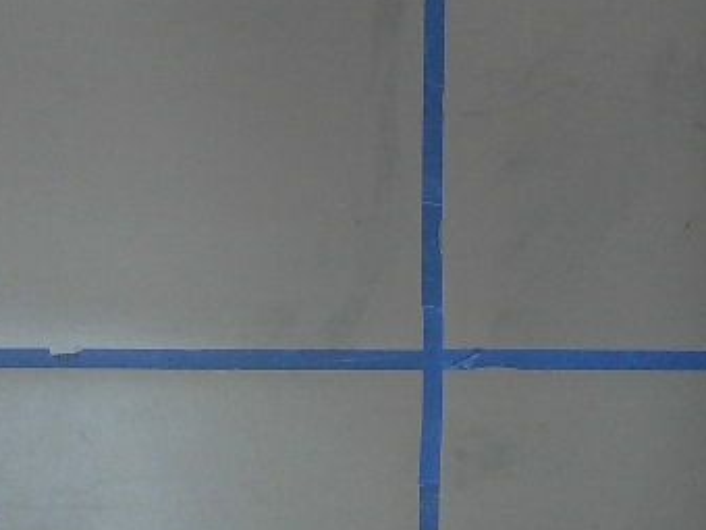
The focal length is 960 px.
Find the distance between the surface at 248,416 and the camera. That's 0.478 m.
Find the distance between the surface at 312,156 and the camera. That's 0.477 m.
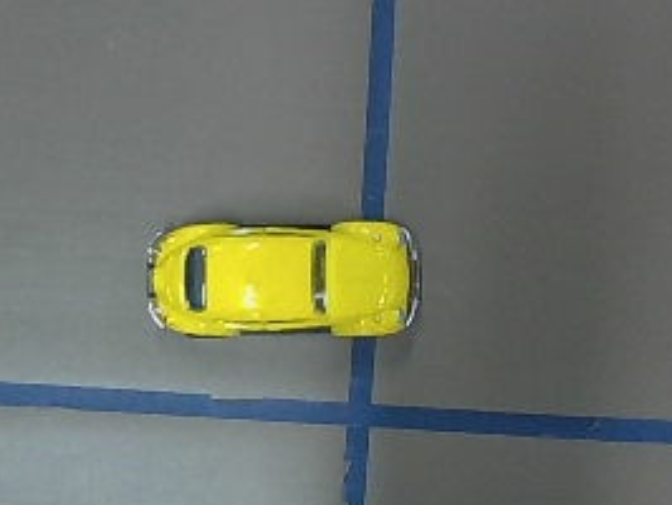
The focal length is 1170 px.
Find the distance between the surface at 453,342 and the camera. That's 0.501 m.
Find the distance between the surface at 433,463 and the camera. That's 0.499 m.
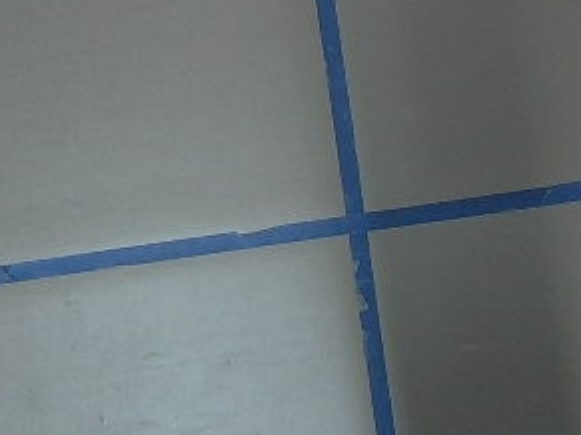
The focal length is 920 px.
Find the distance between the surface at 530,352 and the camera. That's 0.494 m.
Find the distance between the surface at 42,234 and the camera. That's 0.497 m.
